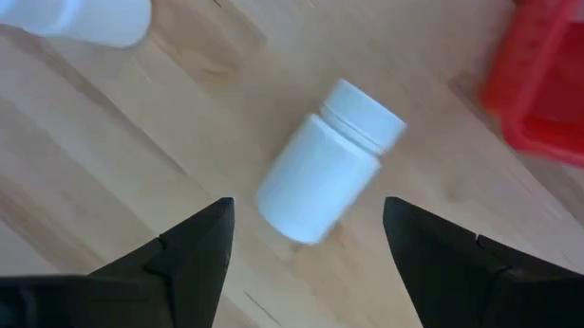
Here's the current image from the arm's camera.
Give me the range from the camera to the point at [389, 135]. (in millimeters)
Roughly 129 millimeters
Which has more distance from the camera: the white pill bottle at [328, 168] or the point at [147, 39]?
The point at [147, 39]
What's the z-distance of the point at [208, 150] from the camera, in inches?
Roughly 6.9 inches
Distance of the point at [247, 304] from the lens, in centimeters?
Roughly 19.8 centimeters
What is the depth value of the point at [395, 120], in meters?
Roughly 0.127 meters
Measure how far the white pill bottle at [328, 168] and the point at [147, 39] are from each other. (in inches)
Roughly 4.7 inches
